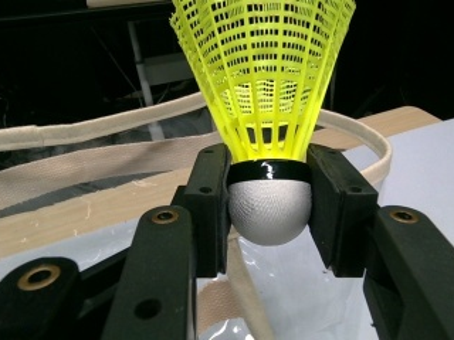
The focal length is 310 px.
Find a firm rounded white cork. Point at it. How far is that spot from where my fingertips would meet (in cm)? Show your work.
Where the fingertips would meet: at (274, 190), depth: about 11.4 cm
Firm rounded white cork: at (268, 211), depth: about 8.8 cm
Ahead = object depth - fingertip depth = 8.8 - 11.4 = -2.6 cm
Right of the fingertips: about -0.4 cm
Down from the fingertips: about 0.4 cm
Straight-line distance = sqrt(ahead^2 + right^2 + down^2) = sqrt((-2.6)^2 + (-0.4)^2 + 0.4^2) = 2.7 cm
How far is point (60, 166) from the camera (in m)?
0.225
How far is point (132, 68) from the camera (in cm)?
167.8
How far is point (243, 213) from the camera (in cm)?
9.0
